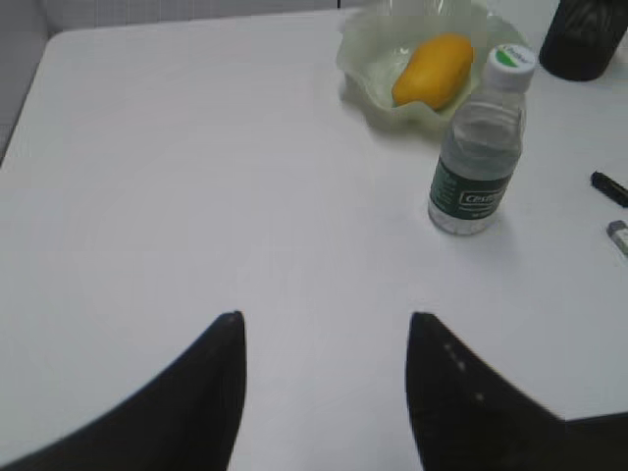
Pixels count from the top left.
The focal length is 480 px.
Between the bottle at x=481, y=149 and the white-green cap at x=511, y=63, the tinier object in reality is the white-green cap.
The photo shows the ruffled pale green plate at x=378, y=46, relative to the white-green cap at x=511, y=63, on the left.
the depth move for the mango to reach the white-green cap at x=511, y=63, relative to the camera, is closer
